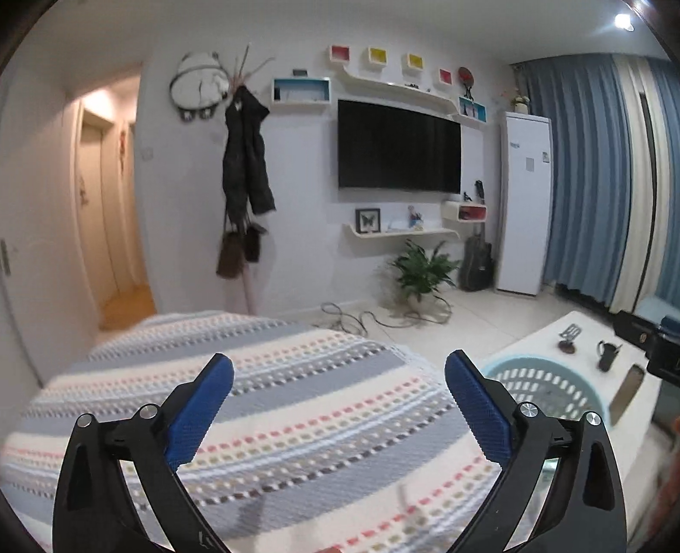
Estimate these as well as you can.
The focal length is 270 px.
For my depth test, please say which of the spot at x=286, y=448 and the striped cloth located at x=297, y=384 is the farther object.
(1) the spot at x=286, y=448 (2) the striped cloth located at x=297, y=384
2
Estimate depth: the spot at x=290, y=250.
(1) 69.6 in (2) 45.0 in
1
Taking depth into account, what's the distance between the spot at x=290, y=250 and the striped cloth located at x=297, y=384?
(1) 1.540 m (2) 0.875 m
1
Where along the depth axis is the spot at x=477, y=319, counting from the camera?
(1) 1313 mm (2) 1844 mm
2
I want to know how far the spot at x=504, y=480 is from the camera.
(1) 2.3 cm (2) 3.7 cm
2
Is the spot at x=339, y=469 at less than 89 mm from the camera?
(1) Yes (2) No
2
